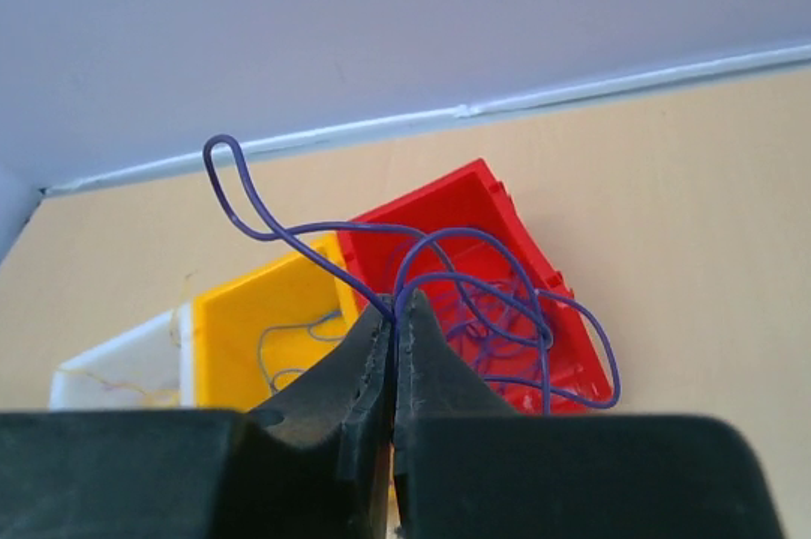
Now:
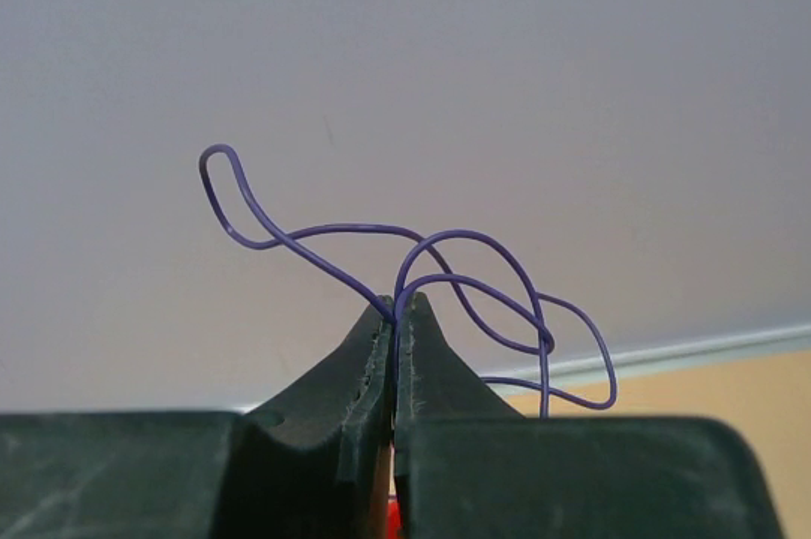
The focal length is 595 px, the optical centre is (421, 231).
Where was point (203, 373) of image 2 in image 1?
[255, 83]
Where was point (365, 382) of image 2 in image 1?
on the gripper
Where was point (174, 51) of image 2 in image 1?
out of view
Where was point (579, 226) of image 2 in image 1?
out of view
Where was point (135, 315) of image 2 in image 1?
[174, 6]
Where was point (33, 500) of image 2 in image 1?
on the gripper
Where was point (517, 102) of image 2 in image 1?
out of view
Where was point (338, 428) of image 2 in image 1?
on the gripper
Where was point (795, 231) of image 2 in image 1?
out of view
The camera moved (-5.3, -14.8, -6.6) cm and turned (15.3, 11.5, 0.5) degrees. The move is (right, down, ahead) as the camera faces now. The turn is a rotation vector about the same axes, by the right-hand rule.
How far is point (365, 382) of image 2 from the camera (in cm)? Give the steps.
In image 1: it moves with the camera, so can't triangulate
Depth ≈ 8.9 cm
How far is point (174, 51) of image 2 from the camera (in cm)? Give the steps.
In image 1: out of view, so can't triangulate
Depth ≈ 42.2 cm
